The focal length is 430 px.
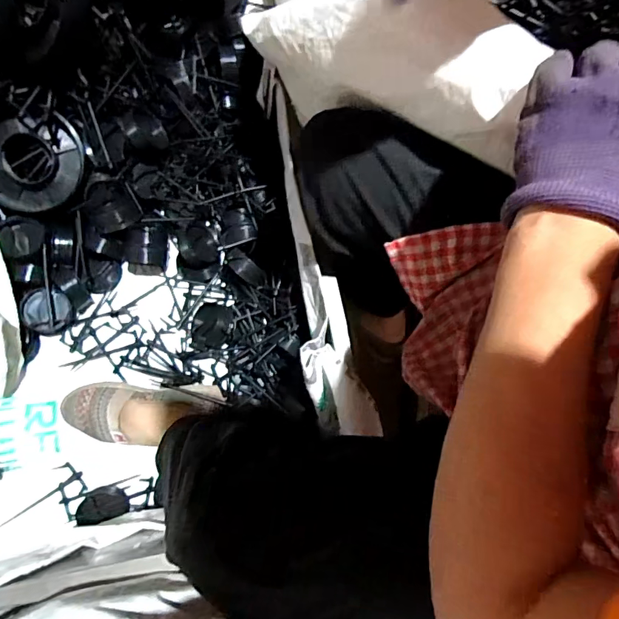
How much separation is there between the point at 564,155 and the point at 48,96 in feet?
2.126

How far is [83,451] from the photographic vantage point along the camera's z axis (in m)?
0.630

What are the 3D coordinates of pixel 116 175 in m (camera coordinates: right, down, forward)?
(-0.293, -0.205, 0.657)

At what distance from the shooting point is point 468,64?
32.1 cm

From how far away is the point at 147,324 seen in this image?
0.671m

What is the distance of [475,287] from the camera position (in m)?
0.392

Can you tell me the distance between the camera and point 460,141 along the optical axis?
36.1cm

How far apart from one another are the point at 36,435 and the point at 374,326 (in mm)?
523

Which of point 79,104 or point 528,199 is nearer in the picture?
point 528,199

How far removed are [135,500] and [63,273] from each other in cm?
35.9

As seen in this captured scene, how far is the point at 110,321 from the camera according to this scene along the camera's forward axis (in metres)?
0.670

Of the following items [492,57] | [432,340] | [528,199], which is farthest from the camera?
[432,340]

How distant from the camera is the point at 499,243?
38.5 cm

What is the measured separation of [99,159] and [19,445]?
42.8cm

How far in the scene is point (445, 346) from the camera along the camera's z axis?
42.7 cm

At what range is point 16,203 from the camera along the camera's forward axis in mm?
638

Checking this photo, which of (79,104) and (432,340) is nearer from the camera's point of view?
(432,340)

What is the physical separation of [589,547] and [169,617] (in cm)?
33.2

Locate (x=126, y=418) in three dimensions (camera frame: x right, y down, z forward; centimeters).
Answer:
(-25.0, 14.9, 58.9)

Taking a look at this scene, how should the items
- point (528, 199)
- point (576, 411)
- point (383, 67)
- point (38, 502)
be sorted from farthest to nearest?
point (38, 502) → point (383, 67) → point (528, 199) → point (576, 411)

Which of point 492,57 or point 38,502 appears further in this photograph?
point 38,502

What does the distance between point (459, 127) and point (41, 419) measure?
650 mm

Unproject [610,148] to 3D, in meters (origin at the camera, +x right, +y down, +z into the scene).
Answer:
(0.155, -0.083, 0.222)
